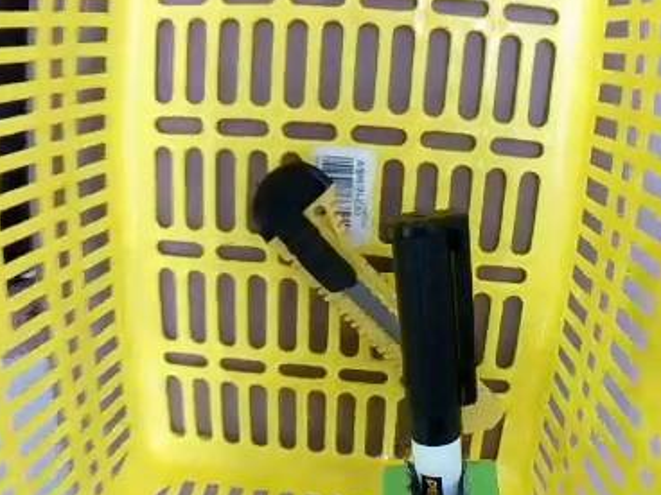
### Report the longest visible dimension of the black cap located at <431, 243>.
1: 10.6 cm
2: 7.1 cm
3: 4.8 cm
3

